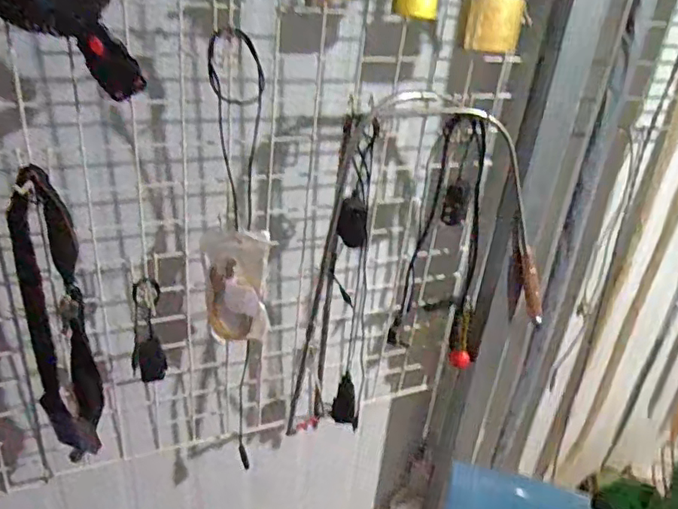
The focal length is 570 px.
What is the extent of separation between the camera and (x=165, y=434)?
801 mm

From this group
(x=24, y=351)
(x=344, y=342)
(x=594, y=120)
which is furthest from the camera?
(x=344, y=342)

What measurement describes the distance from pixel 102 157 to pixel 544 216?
1.859 ft

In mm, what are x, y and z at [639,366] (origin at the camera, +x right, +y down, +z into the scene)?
(618, 230, 1205)

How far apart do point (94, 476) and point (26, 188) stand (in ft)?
1.443

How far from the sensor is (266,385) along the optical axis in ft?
2.781

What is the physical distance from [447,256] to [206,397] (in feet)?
1.300

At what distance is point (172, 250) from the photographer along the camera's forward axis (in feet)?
2.236

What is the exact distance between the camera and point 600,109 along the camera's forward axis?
73.8cm

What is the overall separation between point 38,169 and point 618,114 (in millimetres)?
702

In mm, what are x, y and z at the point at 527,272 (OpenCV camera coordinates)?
(268, 25, 827)

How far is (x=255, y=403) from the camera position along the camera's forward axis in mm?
843

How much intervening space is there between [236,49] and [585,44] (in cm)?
40.0

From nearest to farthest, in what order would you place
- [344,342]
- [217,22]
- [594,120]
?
[217,22], [594,120], [344,342]

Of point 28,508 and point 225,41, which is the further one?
point 28,508

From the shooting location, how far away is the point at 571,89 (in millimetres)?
701

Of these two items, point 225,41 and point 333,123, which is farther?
point 333,123

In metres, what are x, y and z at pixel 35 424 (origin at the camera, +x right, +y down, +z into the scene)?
(-0.371, 0.207, 0.686)

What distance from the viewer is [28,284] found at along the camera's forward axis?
58.9 centimetres

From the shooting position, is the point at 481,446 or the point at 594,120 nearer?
the point at 594,120

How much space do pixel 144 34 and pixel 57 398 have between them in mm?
422

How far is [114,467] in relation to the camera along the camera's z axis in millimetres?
771

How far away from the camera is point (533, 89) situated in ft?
2.308
